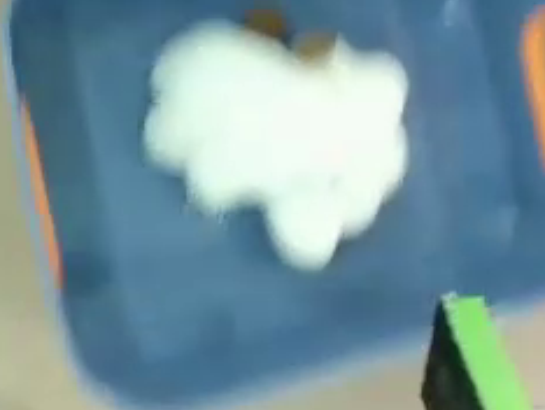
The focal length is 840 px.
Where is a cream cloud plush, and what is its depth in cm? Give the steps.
Location: (296, 138)
Endpoints: (146, 126), (406, 168)
Size in the image = sqrt((406 - 146)^2 + (168 - 126)^2) = 263 px
Actual size ≈ 12.7 cm
Depth = focal length * actual size / size in the image = 840 * 12.7 / 263 = 40.6 cm
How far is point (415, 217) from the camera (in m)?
0.441
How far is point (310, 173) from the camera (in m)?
0.381
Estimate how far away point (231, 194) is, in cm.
37.1
